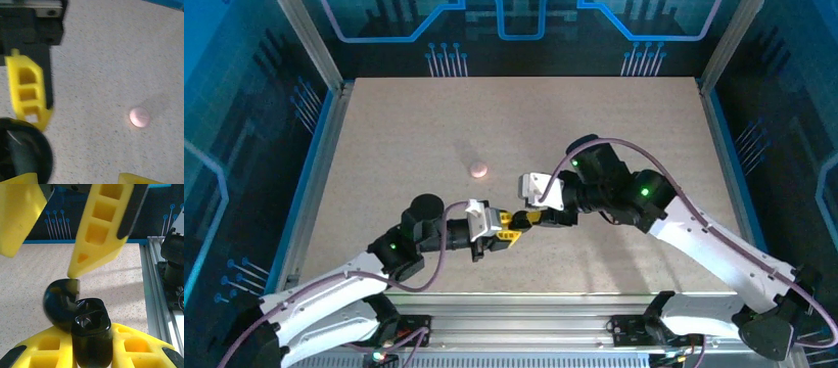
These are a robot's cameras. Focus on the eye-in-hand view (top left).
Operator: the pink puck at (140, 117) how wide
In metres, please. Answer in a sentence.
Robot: The breadth of the pink puck at (140, 117) is about 0.047 metres.
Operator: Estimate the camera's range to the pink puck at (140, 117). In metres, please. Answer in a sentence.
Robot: The distance between the camera and the pink puck at (140, 117) comes out to 0.407 metres.
